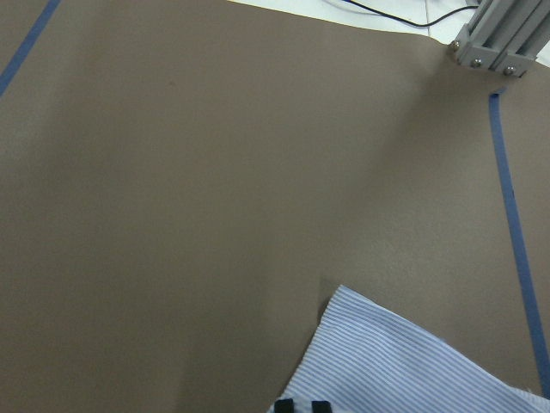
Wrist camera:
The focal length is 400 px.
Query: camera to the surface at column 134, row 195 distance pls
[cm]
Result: From the look of it, the surface at column 134, row 195 is 27.0 centimetres from the camera.
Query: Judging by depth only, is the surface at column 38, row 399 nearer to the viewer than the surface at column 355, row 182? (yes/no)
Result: Yes
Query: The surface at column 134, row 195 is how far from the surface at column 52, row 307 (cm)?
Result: Between the surface at column 52, row 307 and the surface at column 134, row 195, the distance is 8.4 centimetres.
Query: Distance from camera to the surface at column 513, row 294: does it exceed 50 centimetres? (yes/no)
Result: No
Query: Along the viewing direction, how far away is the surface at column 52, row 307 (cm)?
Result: Seen from the camera, the surface at column 52, row 307 lies at a depth of 22.9 centimetres.
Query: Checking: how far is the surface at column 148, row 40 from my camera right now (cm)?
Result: The surface at column 148, row 40 appears at a camera distance of 34.3 centimetres.
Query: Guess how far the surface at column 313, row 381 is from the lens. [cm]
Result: Relative to the camera, the surface at column 313, row 381 sits at a depth of 22.5 centimetres.
